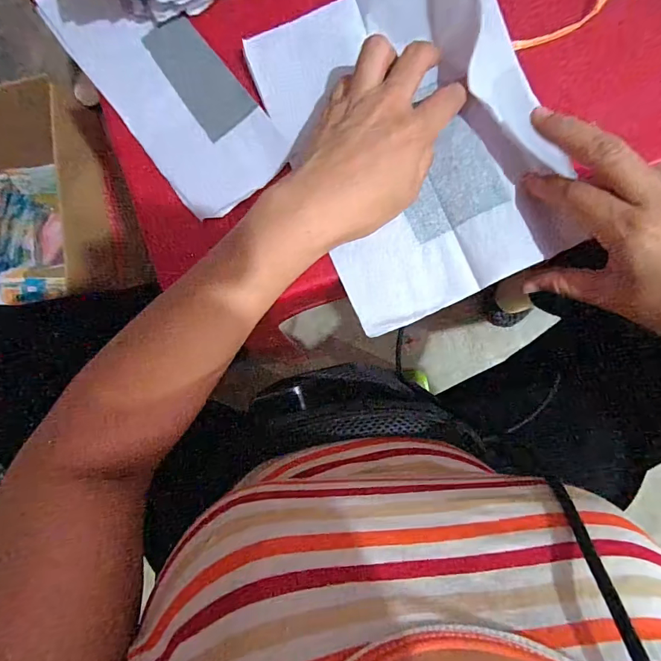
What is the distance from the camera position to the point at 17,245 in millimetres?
813

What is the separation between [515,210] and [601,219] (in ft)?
0.190

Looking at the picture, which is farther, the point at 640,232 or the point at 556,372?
the point at 556,372

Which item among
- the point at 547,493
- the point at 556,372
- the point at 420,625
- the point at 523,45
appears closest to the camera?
the point at 420,625

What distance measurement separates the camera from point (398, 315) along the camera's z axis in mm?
302

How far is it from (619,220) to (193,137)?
29.3 cm

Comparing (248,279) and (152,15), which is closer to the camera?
(248,279)

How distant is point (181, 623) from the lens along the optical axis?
0.161m

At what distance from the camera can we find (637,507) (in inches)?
31.30

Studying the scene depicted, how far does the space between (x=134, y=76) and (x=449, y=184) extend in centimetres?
25.7

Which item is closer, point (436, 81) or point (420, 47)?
point (420, 47)

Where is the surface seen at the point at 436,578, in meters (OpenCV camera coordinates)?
(0.044, 0.103, 0.171)

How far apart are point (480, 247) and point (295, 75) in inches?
7.32

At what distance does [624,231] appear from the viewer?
0.230 metres

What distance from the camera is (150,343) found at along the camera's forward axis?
241 millimetres

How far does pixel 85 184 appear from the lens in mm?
614

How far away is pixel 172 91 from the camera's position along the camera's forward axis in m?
0.324

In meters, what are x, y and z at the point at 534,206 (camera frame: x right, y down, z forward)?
(0.139, -0.084, 0.285)

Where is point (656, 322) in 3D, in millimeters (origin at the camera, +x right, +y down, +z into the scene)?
(190, -4, 244)

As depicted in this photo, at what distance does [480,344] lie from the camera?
76.4 centimetres

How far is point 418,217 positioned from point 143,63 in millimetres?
246

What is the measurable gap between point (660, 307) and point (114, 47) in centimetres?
42.1

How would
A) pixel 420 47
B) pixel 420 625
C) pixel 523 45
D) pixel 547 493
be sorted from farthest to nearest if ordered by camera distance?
pixel 523 45, pixel 420 47, pixel 547 493, pixel 420 625
